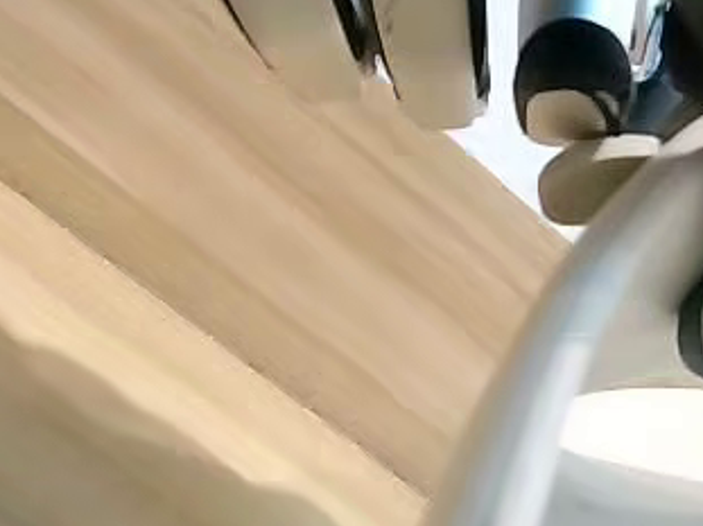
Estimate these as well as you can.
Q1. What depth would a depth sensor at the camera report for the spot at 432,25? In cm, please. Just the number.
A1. 9.7

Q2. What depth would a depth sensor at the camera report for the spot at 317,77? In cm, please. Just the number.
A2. 10.4

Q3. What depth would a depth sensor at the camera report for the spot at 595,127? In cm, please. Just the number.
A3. 9.7

